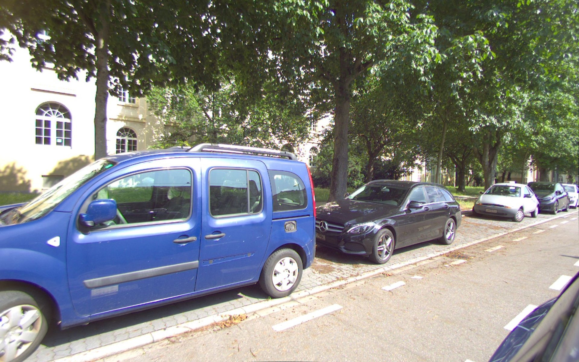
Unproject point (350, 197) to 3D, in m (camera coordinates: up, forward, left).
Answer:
(-0.46, 7.24, -1.58)

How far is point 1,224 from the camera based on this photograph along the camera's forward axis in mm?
2570

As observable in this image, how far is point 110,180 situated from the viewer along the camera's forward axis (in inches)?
106

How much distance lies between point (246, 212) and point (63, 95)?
16935mm

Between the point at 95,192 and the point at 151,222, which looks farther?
the point at 151,222

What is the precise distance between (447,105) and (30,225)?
1708 cm

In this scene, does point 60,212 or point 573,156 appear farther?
point 573,156

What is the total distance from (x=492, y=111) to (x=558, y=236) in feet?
27.1

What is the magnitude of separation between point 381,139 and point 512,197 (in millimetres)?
9069

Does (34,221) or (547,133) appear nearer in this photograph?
(34,221)

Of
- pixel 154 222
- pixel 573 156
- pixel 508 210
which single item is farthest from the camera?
pixel 573 156

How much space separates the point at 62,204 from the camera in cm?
245

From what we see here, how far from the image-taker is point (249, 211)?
381 cm

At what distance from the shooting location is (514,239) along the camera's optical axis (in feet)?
26.4

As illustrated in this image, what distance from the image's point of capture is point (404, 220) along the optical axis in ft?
19.2

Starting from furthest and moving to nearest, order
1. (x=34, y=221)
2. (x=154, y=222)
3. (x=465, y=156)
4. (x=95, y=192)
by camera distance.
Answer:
(x=465, y=156)
(x=154, y=222)
(x=95, y=192)
(x=34, y=221)

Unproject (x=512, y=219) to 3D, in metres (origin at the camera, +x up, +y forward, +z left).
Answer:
(-1.57, 11.74, -8.89)

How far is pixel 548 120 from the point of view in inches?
769

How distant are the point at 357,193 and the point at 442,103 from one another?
899cm

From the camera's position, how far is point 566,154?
2421 centimetres

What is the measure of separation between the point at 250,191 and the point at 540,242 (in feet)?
26.4

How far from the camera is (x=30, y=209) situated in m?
2.69

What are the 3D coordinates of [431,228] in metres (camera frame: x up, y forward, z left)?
(-1.06, 6.49, -3.16)
